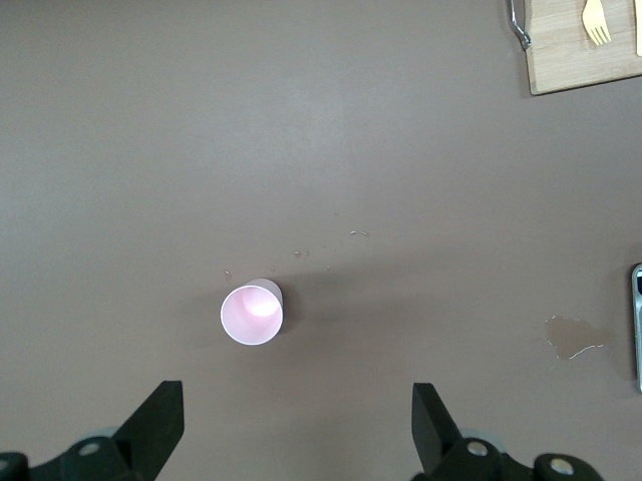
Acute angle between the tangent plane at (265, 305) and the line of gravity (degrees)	88 degrees
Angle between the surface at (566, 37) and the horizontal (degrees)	1 degree
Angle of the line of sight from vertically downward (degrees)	8 degrees
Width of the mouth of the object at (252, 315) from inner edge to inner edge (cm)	7.0 centimeters
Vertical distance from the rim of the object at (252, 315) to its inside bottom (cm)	7.3 centimeters
